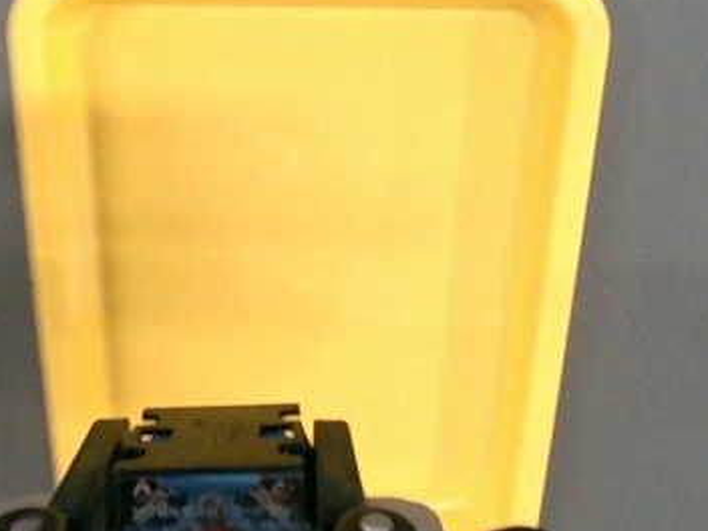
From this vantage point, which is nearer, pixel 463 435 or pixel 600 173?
pixel 600 173

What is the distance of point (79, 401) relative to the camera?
16.37 inches

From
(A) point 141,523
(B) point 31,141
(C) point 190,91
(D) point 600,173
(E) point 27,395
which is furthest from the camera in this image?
(E) point 27,395

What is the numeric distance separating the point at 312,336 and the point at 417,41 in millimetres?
166

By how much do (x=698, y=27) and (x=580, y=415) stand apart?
21.4cm

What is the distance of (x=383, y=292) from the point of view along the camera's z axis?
0.42m

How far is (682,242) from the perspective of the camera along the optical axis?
419 mm

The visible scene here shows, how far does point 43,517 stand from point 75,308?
0.29 m

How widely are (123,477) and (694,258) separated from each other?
1.180ft

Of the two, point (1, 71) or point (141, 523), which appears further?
point (1, 71)

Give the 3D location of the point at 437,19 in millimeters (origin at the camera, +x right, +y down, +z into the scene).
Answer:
(39, -116, 364)

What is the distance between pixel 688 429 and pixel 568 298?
5.02 inches

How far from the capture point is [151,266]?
40.6 cm

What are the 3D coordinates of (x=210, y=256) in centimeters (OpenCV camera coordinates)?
(-7.6, -0.5, 40.6)

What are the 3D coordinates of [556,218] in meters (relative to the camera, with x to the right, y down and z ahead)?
(0.094, -0.023, 0.382)

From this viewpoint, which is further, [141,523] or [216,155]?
[216,155]

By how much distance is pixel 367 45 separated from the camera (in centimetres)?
36.6

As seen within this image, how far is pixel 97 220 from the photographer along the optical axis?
393 mm

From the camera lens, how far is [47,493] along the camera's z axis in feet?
1.53

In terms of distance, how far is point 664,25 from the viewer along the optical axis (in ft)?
1.23

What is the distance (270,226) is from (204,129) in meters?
0.06

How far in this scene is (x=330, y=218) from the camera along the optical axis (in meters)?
0.40

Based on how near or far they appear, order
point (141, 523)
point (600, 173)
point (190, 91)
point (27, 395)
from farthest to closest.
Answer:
1. point (27, 395)
2. point (600, 173)
3. point (190, 91)
4. point (141, 523)
